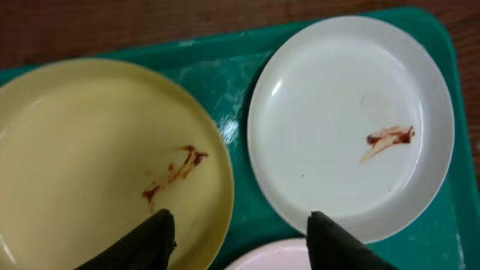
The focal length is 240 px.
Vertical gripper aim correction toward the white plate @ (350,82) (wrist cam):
Up
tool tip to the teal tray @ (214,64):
141 millimeters
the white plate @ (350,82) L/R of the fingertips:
Right
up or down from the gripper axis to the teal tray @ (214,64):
Up
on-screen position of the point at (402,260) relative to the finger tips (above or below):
Below
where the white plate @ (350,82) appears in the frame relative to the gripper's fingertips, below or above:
Above
